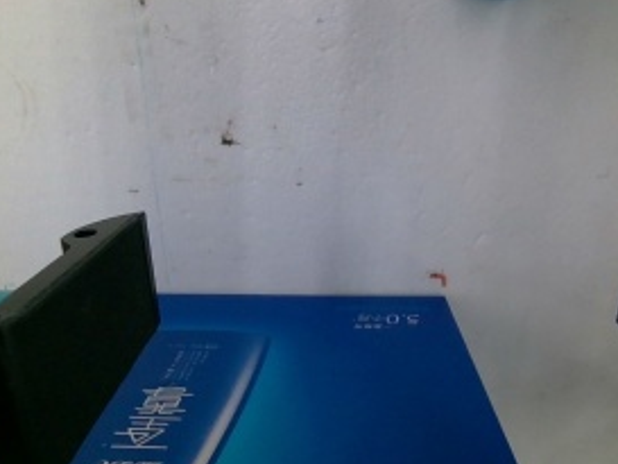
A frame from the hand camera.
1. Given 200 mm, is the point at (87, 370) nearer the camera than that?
Yes
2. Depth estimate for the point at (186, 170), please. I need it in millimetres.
259 mm
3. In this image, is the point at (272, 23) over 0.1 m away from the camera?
Yes
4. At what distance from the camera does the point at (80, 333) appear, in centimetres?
7.7 cm
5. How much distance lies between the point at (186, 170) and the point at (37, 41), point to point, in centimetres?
9.4 cm
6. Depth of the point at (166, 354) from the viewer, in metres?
0.219 m
